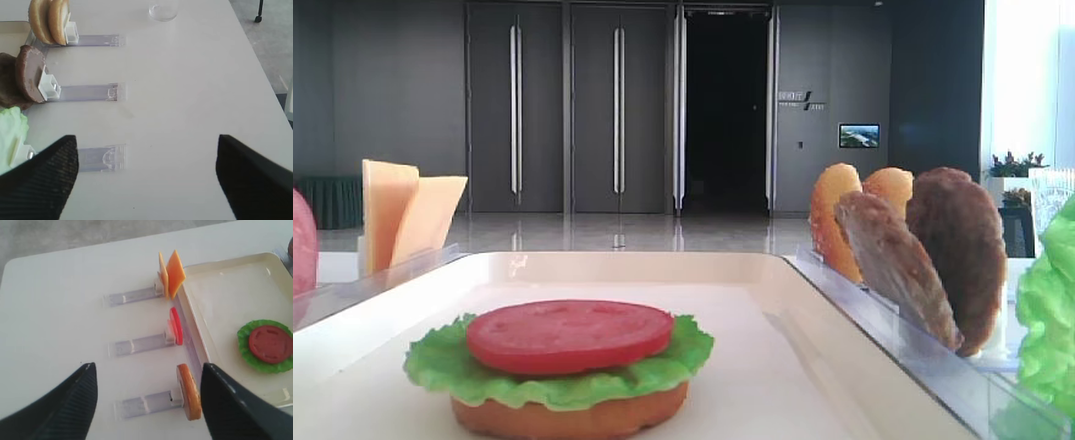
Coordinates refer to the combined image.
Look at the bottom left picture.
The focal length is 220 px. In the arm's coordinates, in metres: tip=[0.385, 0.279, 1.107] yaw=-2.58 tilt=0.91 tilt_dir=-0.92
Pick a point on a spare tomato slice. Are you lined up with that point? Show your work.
Spare tomato slice: at (176, 325)
Spot straight below the gripper: (167, 429)
Error right in the image ≈ 0.029 m
Error up in the image ≈ 0.168 m
Image right, in the arm's axes = (cos(yaw), sin(yaw)) = (cos(-2.58), sin(-2.58)) = (-0.846, -0.533)
Image up, in the arm's axes = (-sin(yaw), cos(yaw)) = (0.533, -0.846)
Move = error right × image right + error up × image up = 0.029 × (-0.846, -0.533) + 0.168 × (0.533, -0.846) = (0.065, -0.158) m
Goal = tip + move = (0.385, 0.279) + (0.065, -0.158) = (0.450, 0.121) m
Length of the move = √(0.065² + (-0.158)²) = 0.171 m
Lined up (within 0.02 m)? 0.171 ≥ 0.02, so no
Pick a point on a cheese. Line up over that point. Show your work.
Cheese: at (171, 273)
Spot straight below the gripper: (167, 429)
Error right in the image ≈ 0.029 m
Error up in the image ≈ 0.318 m
Image right, in the arm's axes = (cos(yaw), sin(yaw)) = (cos(-2.58), sin(-2.58)) = (-0.846, -0.533)
Image up, in the arm's axes = (-sin(yaw), cos(yaw)) = (0.533, -0.846)
Move = error right × image right + error up × image up = 0.029 × (-0.846, -0.533) + 0.318 × (0.533, -0.846) = (0.145, -0.284) m
Goal = tip + move = (0.385, 0.279) + (0.145, -0.284) = (0.530, -0.005) m
Length of the move = √(0.145² + (-0.284)²) = 0.319 m
Lined up already (within 0.02 m)? 0.319 ≥ 0.02, so no
